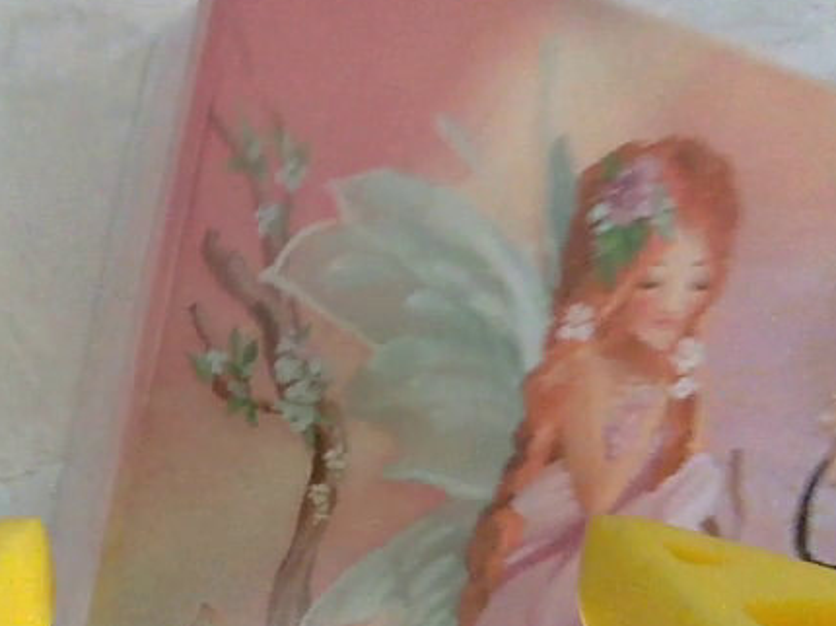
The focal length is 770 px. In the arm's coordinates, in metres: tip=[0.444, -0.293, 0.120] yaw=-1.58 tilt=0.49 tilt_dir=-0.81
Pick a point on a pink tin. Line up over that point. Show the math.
Pink tin: at (477, 286)
Spot straight below the gripper: (290, 525)
Gap right in the image ≈ 0.027 m
Gap up in the image ≈ 0.030 m
Image right, in the arm's axes = (cos(yaw), sin(yaw)) = (cos(-1.58), sin(-1.58)) = (-0.009, -1.000)
Image up, in the arm's axes = (-sin(yaw), cos(yaw)) = (1.000, -0.009)
Move = gap right · image right + gap up · image up = 0.027 · (-0.009, -1.000) + 0.030 · (1.000, -0.009) = (0.030, -0.027) m
Goal = tip + move = (0.444, -0.293) + (0.030, -0.027) = (0.474, -0.320) m
Distance to move = √(0.030² + (-0.027)²) = 0.040 m
Lined up before the move (within 0.02 m)? 0.040 ≥ 0.02, so no
